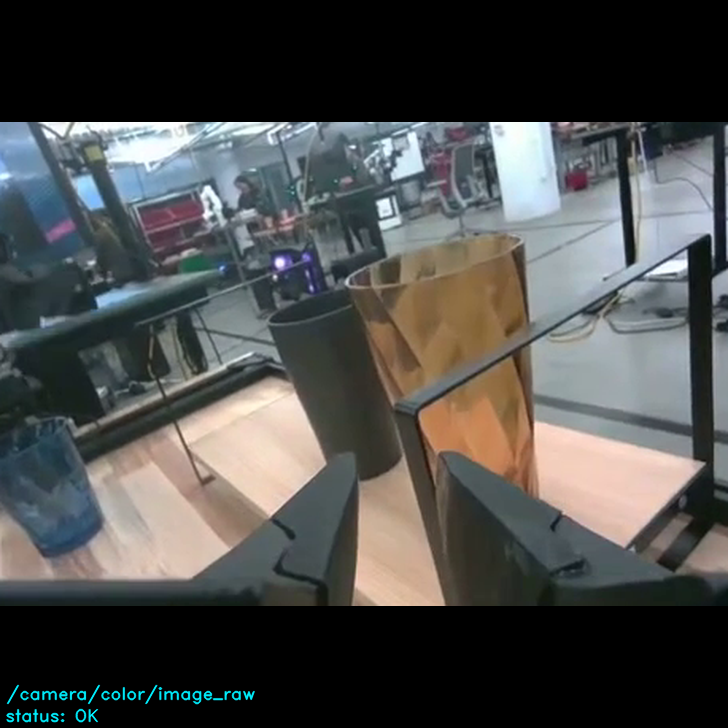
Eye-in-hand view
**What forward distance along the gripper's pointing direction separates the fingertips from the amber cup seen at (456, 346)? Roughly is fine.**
13 centimetres.

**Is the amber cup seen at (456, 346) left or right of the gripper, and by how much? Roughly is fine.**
4 centimetres to the right.

